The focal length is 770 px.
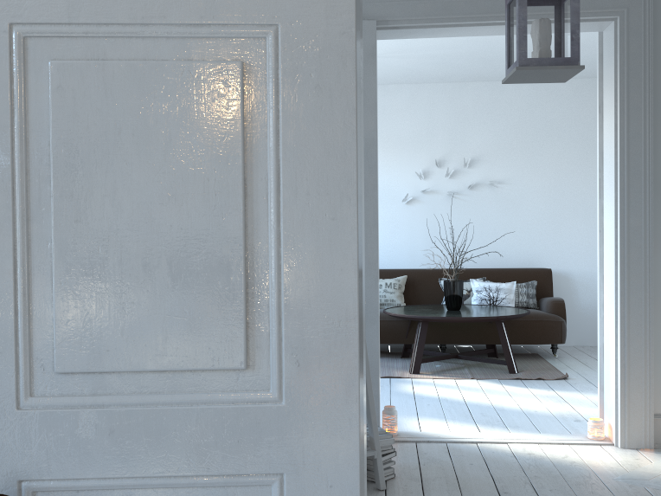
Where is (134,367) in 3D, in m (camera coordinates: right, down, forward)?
(-0.31, 0.19, 1.21)

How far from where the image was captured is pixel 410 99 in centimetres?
827

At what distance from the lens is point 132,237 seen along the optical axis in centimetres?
120

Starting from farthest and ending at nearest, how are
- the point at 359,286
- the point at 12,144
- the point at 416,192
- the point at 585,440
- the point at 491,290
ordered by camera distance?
the point at 416,192
the point at 491,290
the point at 585,440
the point at 359,286
the point at 12,144

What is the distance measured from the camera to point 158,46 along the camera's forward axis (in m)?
1.21

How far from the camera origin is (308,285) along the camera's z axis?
48.3 inches

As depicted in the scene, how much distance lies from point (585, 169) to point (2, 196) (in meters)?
7.68

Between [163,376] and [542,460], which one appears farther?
[542,460]

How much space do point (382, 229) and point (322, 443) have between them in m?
7.11

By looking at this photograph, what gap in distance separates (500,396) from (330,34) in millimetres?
4768

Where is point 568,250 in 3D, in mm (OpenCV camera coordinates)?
(2508, 28, 8162)

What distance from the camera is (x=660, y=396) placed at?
423 cm

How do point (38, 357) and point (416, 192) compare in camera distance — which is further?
point (416, 192)

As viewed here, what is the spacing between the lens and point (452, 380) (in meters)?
6.24

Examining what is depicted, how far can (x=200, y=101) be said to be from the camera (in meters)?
1.21

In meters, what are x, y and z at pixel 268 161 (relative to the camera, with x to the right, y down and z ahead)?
(-0.10, -0.14, 1.23)

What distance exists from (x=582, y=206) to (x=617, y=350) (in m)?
4.17

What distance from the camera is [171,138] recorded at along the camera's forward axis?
1.21 meters

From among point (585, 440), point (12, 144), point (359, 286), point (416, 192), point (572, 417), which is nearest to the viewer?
point (12, 144)

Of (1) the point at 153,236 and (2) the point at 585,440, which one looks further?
(2) the point at 585,440

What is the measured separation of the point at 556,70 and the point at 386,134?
18.7 ft

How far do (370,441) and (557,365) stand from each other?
384cm

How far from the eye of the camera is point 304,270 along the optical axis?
1228 millimetres
